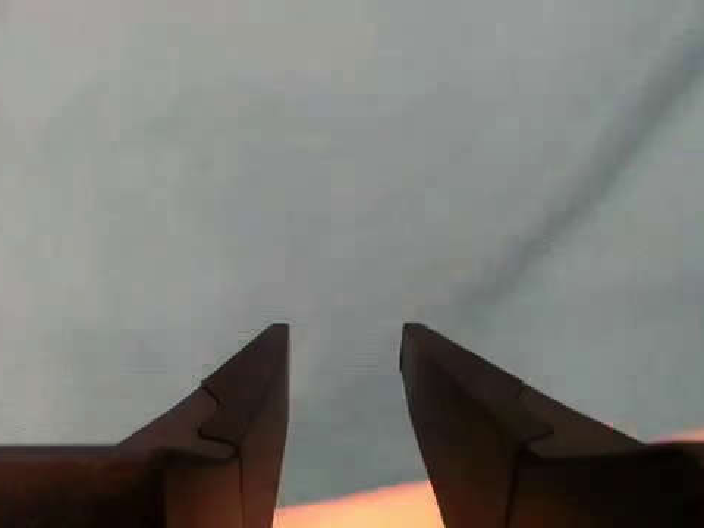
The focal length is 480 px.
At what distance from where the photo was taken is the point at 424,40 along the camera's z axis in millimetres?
163

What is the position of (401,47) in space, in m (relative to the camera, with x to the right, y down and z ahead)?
(0.016, -0.073, 0.163)

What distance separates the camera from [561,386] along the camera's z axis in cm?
15.8

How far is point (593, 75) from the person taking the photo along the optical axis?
160 mm

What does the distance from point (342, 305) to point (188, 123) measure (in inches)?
3.34

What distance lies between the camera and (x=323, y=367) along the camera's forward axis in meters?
0.162

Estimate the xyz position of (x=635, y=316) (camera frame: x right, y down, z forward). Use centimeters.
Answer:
(8.9, 1.6, 15.8)

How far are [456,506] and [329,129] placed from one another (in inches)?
4.82

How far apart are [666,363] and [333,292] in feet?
0.349

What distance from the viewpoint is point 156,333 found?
0.165 meters

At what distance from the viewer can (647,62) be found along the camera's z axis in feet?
0.523

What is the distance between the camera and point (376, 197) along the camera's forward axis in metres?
0.162

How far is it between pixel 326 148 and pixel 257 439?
0.387ft

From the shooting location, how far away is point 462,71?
162mm

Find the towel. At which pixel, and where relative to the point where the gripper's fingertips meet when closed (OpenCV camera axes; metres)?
[279, 175], offset (-0.025, -0.050, 0.054)
